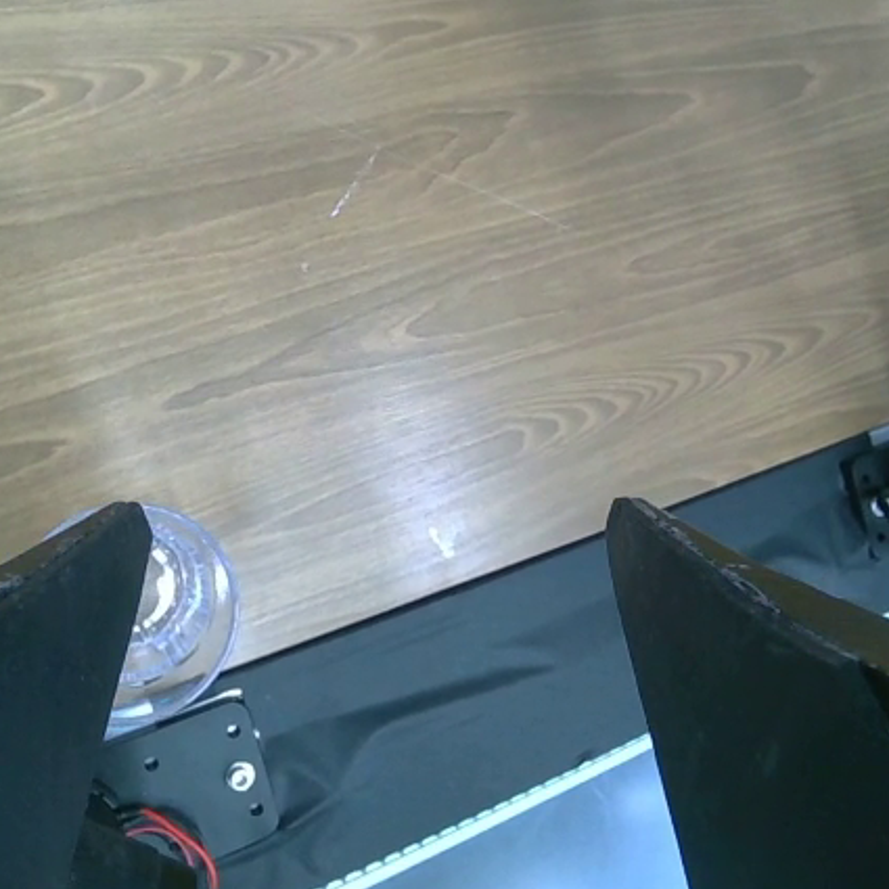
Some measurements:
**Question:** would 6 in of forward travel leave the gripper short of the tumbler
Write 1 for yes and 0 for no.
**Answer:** 0

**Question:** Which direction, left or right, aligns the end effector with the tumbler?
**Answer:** left

